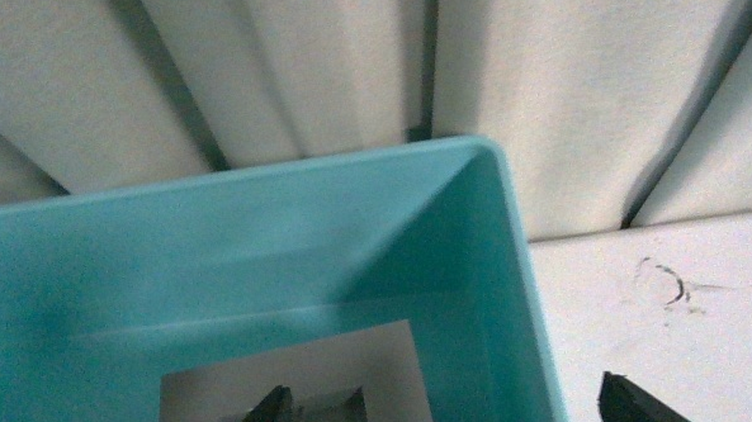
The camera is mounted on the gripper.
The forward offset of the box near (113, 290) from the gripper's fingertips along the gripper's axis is fourteen centimetres.
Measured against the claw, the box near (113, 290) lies left.
